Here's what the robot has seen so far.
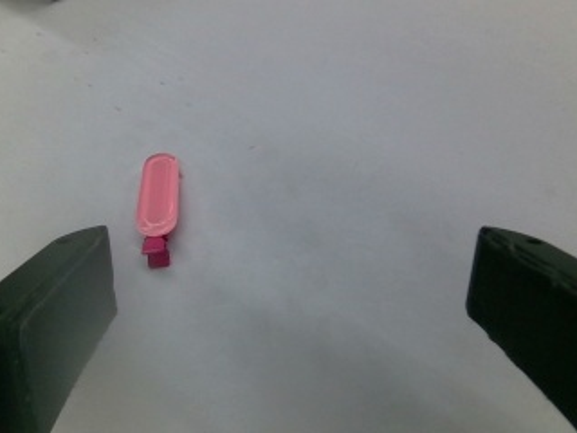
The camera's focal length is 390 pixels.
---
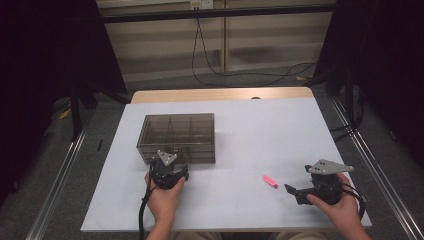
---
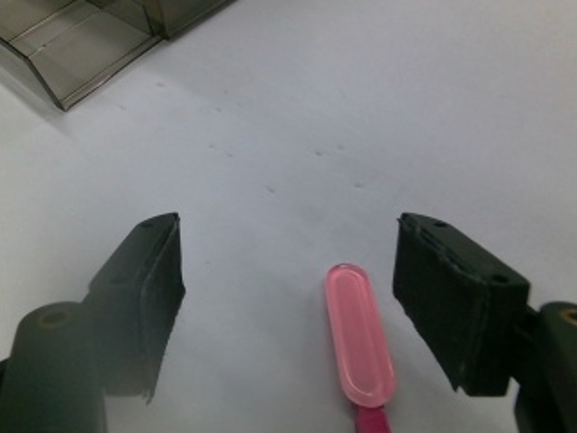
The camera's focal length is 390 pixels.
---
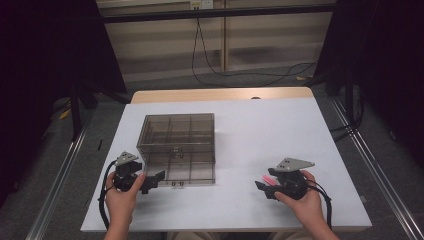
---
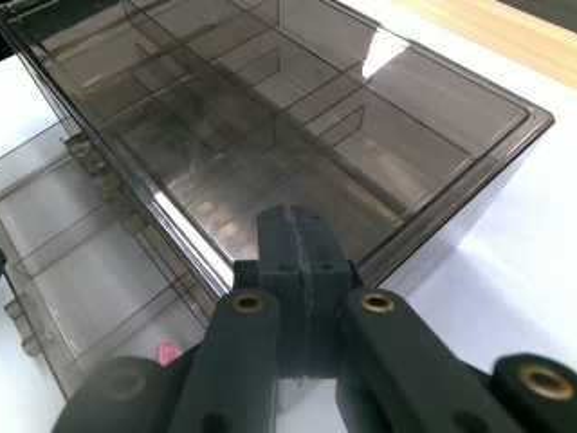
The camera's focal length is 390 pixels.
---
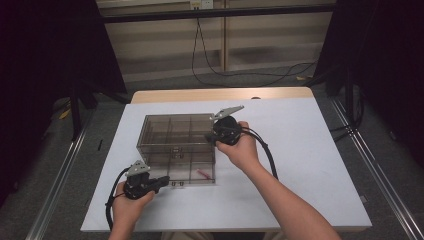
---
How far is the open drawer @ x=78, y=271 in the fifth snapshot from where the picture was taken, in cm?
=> 22.4 centimeters
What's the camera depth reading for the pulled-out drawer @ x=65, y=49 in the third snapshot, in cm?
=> 20.9 centimeters
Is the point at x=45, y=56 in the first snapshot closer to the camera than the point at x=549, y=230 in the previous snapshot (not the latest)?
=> yes
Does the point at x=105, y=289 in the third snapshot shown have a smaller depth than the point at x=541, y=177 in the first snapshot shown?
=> yes
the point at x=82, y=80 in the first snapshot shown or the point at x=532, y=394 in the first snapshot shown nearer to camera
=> the point at x=532, y=394 in the first snapshot shown
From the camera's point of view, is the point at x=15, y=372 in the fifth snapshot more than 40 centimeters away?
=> no
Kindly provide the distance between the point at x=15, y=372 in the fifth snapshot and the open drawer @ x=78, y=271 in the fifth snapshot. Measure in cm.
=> 6.1 centimeters
